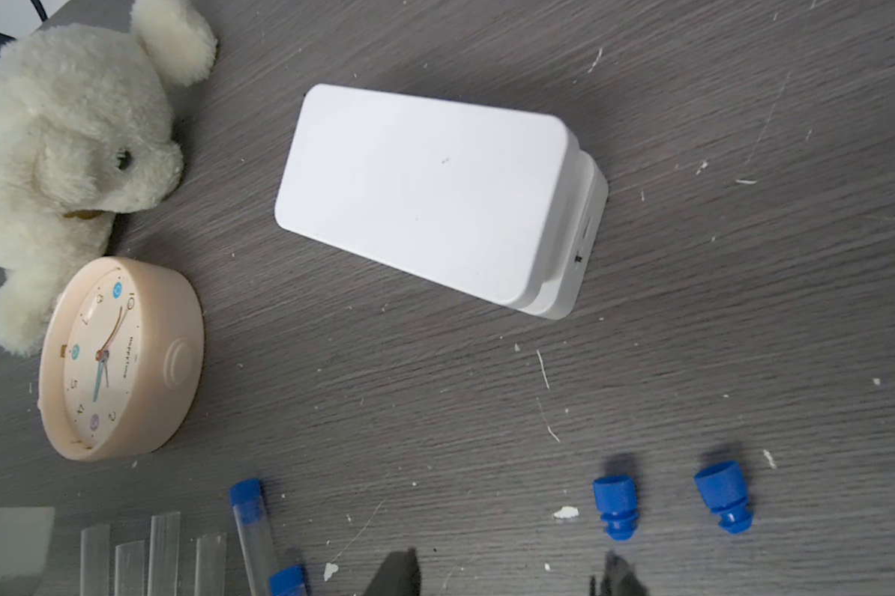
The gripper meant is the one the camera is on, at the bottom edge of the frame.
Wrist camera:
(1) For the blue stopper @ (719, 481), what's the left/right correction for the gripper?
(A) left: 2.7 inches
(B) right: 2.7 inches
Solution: B
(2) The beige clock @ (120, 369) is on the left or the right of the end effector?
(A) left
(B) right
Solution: A
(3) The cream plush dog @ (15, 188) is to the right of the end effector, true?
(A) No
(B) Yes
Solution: A
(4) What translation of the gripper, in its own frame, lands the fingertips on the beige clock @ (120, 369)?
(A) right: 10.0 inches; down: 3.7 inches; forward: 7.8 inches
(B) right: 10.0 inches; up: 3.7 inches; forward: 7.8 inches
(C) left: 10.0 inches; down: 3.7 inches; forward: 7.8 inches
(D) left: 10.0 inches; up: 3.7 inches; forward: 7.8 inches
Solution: C
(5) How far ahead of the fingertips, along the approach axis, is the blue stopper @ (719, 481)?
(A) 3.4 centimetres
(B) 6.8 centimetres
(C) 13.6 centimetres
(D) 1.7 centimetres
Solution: B
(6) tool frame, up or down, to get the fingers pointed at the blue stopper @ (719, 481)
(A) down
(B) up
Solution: A
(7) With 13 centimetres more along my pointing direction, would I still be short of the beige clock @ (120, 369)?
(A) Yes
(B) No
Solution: A
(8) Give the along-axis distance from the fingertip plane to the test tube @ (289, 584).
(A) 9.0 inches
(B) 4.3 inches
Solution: B
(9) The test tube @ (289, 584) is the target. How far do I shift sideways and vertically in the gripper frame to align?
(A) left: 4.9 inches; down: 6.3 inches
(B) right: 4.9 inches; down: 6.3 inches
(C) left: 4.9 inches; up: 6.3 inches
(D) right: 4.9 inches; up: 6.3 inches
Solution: A
